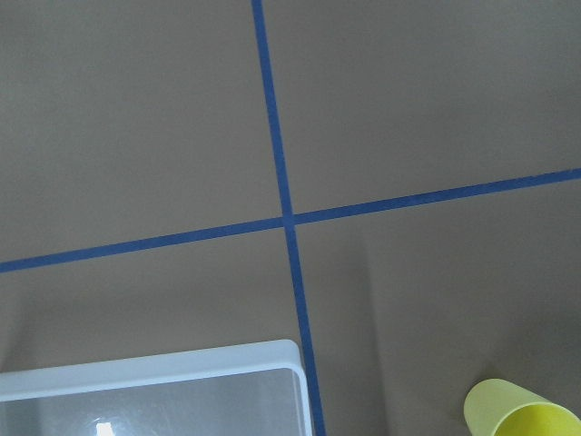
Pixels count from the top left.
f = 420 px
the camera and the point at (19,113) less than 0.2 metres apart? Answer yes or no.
No.

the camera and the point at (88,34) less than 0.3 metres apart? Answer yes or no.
No.

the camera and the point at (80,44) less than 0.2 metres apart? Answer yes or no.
No.

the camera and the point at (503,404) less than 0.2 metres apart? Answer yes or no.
No.

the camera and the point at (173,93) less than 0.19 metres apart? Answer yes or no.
No.

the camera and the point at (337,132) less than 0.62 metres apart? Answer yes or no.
Yes.

